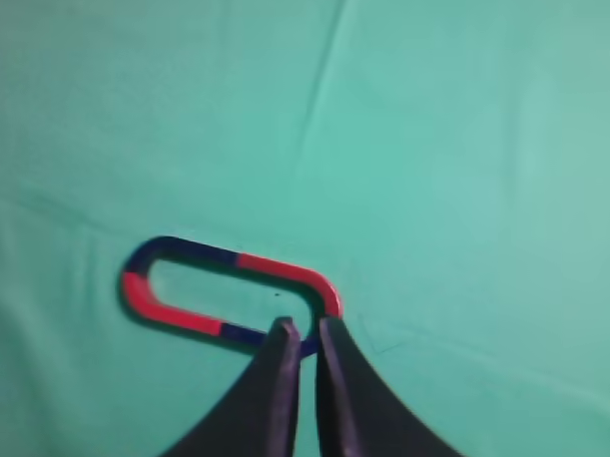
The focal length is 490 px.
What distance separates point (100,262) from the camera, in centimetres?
42.2
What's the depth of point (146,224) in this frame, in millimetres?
422
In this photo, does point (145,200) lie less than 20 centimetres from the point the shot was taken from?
No
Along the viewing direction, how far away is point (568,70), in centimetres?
38.6
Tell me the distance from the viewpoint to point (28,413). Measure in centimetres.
40.5
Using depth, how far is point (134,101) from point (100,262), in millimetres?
147
